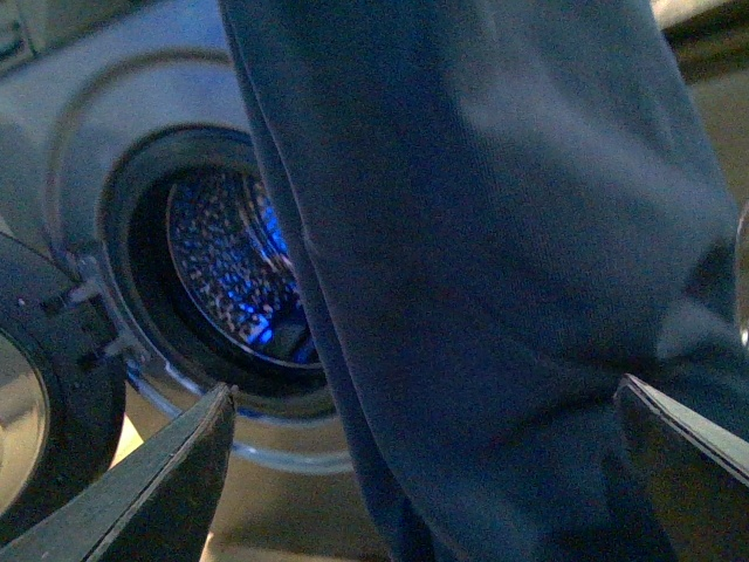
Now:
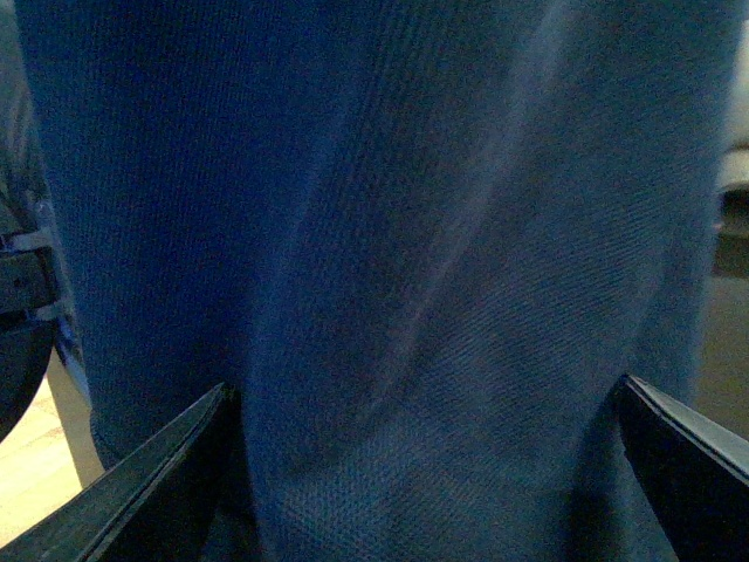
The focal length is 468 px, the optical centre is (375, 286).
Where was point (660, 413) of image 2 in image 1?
on the gripper
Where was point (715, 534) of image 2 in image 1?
on the gripper
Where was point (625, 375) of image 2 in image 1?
on the gripper
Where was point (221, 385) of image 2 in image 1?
on the gripper
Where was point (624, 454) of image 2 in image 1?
on the gripper
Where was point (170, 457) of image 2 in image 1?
on the gripper
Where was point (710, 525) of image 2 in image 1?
on the gripper
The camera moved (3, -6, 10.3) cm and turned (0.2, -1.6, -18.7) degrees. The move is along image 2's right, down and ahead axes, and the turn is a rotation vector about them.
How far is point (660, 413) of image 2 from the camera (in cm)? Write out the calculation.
Same point in image 1: it moves with the camera, so can't triangulate
Depth by eye ≈ 8.4 cm
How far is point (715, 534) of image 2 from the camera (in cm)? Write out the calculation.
Same point in image 1: it moves with the camera, so can't triangulate
Depth by eye ≈ 7.4 cm
